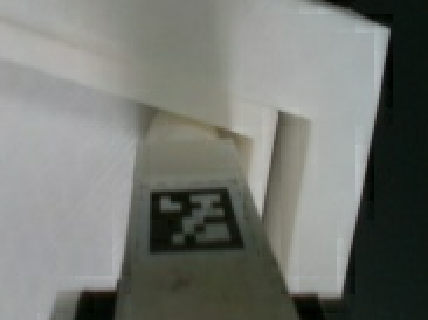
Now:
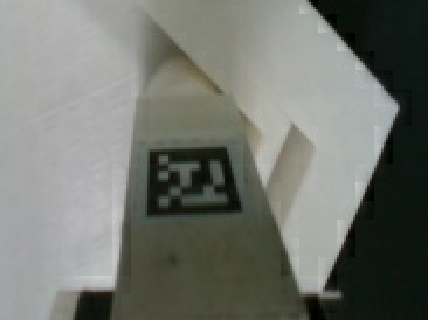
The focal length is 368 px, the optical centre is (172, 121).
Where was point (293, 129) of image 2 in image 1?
[282, 116]
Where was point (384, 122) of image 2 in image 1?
[378, 55]
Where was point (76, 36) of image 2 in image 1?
[70, 143]
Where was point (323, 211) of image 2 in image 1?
[333, 178]
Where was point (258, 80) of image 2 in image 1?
[238, 92]
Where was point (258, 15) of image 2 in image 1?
[225, 32]
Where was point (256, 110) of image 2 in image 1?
[243, 122]
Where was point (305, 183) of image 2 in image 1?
[308, 162]
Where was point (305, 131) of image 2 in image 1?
[296, 113]
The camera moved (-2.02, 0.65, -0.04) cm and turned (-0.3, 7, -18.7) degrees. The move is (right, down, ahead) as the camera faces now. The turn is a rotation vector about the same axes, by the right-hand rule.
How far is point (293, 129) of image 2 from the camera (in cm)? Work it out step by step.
Same point in image 1: (282, 116)
Lens distortion: small
Corrected for the turn = (282, 116) rotated by (0.3, -7, 18.7) degrees = (232, 142)
Parallax in x = 232 - 293 = -61 px
Pixels from centre = 232 - 172 = 60 px
Depth = (focal length * move right - pixels from centre * move ahead) / parallax = (368 * (-2.02) - 60 * (-0.04)) / (-61) = (-743.36 - (-2.4)) / (-61) = -740.96 / (-61) = 12.1 cm
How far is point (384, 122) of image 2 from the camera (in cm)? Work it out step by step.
Same point in image 1: (378, 55)
Lens distortion: small, but non-square pixels can throw off triangulation
Depth: about 12.3 cm
